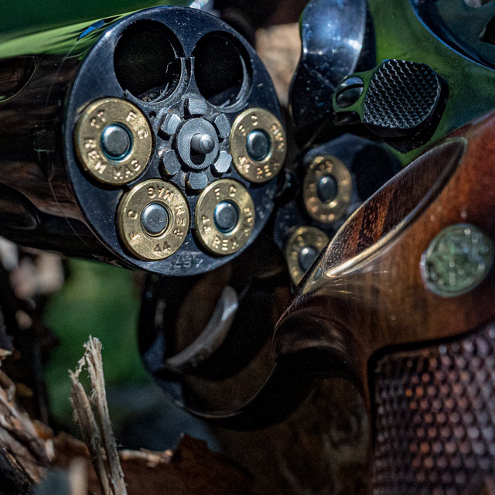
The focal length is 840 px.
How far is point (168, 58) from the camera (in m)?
0.11
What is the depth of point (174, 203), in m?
0.11
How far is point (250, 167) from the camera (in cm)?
11.8
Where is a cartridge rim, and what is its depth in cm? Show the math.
Location: (95, 139)
Opposite edges: (102, 97), (123, 185)
Size in the image = sqrt((123 - 102)^2 + (185 - 97)^2) = 90 px
Actual size ≈ 1.1 cm
Distance from the camera = focal length * actual size / size in the image = 840 * 1.1 / 90 = 10.3 cm
